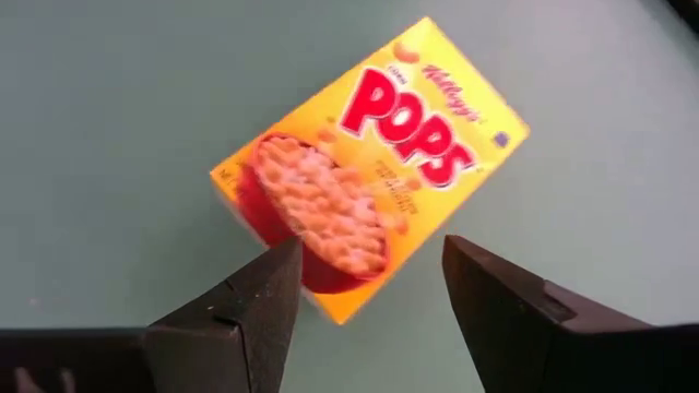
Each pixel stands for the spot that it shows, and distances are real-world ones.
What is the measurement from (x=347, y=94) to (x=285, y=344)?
0.323 feet

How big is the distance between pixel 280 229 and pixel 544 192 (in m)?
0.159

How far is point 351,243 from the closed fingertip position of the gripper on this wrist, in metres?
0.024

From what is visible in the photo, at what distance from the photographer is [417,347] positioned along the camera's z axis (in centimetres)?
17.2

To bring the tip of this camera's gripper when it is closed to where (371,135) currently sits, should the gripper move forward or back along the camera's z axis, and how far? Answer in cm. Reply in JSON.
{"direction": "forward", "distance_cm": 3.5}

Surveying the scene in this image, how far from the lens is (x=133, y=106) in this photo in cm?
17.1

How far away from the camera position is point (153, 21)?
0.597 feet

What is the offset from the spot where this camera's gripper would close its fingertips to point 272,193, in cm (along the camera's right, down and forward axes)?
(-3.8, -2.0, 2.0)

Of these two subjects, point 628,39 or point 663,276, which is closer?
point 663,276

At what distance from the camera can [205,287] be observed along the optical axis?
0.522 feet

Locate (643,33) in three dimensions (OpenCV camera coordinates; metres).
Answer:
(0.210, -0.116, 0.253)

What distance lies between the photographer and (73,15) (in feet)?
0.572

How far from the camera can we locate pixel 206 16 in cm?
18.9

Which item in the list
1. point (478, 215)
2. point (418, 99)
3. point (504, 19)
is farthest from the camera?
point (504, 19)

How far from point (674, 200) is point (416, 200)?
0.643 ft

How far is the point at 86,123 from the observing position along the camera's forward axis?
0.164 meters

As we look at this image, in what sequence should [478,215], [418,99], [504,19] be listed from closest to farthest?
[418,99] → [478,215] → [504,19]

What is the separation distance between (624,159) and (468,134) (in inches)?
5.49

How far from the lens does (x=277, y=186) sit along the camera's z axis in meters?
0.131

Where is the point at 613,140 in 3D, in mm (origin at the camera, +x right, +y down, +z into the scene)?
(168, -36, 225)

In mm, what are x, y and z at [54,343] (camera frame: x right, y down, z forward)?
(-29, 15, 35)

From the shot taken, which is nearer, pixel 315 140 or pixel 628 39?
pixel 315 140

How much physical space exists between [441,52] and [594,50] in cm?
15.0

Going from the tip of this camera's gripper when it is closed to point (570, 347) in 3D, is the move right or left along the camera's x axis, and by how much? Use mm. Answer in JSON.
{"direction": "right", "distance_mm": 24}

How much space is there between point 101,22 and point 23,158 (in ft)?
0.248

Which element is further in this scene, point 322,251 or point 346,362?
point 346,362

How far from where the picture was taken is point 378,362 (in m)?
0.166
